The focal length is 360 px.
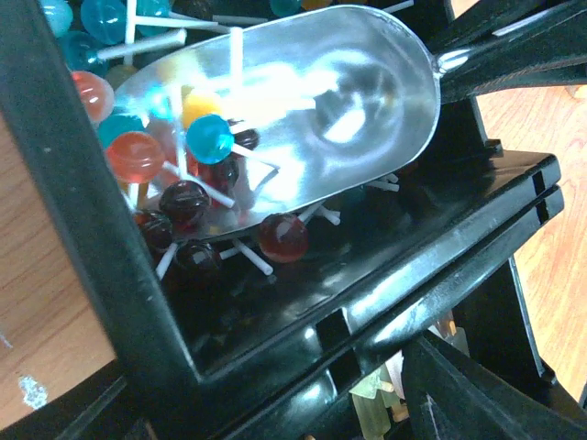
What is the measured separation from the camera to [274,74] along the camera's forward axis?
0.120 metres

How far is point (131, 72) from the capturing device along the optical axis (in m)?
0.111

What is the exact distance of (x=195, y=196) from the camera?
0.346ft

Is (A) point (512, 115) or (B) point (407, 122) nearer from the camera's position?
(B) point (407, 122)

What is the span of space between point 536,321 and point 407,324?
251 mm

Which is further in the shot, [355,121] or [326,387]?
[355,121]

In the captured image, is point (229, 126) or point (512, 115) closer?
point (229, 126)

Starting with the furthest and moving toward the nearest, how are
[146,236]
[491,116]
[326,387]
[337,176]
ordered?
[491,116] > [337,176] > [146,236] > [326,387]

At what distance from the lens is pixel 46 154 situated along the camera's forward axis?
1.86 inches

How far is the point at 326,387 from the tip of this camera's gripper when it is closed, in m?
0.029

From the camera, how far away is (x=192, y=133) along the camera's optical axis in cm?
10.5

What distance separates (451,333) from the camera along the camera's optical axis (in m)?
0.193

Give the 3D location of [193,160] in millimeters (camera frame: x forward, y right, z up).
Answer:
(110, -29, 19)

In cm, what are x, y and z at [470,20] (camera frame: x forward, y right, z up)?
(11.7, 6.0, 6.7)

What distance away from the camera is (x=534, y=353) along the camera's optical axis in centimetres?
17.5

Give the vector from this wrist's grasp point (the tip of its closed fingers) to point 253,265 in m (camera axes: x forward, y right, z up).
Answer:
(0.010, -0.011, 0.022)

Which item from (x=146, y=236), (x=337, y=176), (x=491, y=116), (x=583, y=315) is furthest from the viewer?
(x=583, y=315)

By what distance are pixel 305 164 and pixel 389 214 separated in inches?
1.29

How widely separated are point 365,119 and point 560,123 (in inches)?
10.28

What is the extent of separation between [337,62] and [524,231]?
82mm

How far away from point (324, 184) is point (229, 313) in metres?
0.056

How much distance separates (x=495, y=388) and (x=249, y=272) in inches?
2.50

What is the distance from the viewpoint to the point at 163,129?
0.352 ft

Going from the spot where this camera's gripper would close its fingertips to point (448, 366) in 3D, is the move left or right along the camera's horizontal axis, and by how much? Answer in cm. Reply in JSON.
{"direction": "right", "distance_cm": 3.0}

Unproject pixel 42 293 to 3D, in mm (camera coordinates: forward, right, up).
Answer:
(111, -77, -22)

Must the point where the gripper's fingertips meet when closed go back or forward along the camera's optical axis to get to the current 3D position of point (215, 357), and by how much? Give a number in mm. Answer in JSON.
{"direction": "back", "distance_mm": 31}

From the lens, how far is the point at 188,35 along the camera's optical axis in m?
0.124
